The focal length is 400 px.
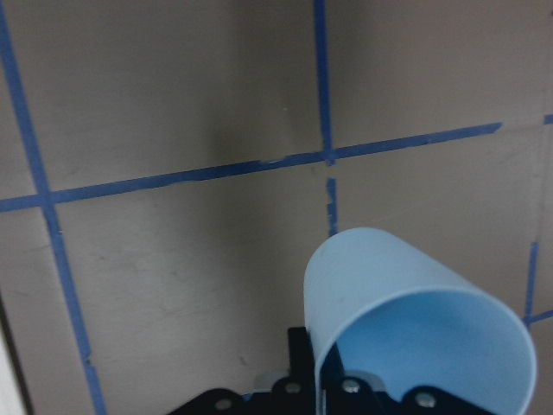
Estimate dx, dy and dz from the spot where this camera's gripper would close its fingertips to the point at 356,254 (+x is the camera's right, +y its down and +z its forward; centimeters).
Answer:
(2.0, -3.8, 0.9)

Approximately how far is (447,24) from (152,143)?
0.28 meters

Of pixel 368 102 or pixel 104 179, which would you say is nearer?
pixel 104 179

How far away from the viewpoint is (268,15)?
32.4 centimetres

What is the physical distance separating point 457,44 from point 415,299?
285 mm

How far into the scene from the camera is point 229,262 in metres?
0.37

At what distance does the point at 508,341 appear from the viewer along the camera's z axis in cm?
15.0

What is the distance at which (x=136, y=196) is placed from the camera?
1.103 feet

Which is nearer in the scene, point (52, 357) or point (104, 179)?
point (104, 179)

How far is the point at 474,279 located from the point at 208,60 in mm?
362

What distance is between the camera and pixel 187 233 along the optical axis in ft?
1.17

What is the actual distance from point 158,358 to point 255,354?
0.308 ft

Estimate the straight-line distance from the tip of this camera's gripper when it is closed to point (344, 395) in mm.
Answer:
51

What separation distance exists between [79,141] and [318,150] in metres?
0.20

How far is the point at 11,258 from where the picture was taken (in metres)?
0.33

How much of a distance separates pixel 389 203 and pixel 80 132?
0.925 feet

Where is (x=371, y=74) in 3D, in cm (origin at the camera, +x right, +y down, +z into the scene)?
(8.2, -12.0, 35.7)

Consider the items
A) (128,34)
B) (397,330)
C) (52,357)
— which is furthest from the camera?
(52,357)

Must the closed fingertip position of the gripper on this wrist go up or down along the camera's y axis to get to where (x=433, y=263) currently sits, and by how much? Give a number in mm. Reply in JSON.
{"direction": "up", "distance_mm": 36}

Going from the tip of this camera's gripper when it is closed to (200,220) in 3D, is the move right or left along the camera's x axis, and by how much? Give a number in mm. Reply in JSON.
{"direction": "left", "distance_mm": 82}

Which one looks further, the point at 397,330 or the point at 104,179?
the point at 104,179

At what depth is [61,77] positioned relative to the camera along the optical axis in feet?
0.98

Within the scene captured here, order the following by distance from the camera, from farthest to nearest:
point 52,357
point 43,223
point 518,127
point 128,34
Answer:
point 518,127
point 52,357
point 43,223
point 128,34

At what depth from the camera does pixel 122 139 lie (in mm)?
322

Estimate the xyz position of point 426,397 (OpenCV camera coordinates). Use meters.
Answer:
(0.039, 0.049, 0.105)

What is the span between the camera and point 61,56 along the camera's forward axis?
0.30 metres

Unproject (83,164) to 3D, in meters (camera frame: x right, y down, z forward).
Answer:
(-0.156, -0.035, 0.320)
